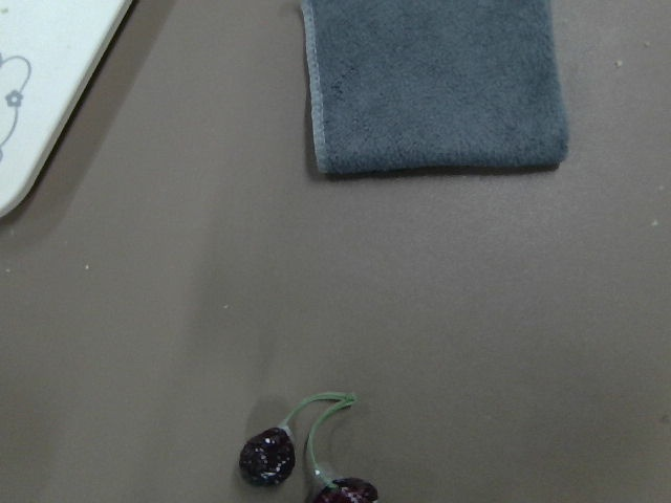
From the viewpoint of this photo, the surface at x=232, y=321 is 0.232 meters away.
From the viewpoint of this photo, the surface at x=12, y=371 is 0.232 meters away.
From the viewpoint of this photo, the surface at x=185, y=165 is 0.250 meters away.
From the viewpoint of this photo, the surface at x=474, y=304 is 0.228 meters away.
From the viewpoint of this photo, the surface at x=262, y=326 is 0.231 meters away.
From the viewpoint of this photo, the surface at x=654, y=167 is 0.239 meters away.
